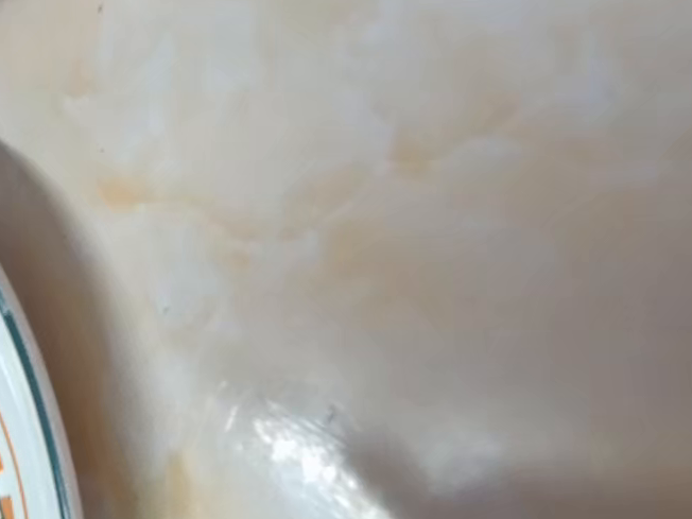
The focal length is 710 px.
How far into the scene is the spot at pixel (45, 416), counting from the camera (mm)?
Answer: 137 mm.
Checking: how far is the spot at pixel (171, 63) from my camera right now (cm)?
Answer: 13.6 cm.
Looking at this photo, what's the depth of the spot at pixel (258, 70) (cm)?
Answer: 12.7 cm.
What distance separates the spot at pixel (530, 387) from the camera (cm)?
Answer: 11.0 cm.
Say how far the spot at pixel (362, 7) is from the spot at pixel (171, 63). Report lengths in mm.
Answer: 41 mm.
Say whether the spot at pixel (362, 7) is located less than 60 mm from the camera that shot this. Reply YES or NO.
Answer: NO.
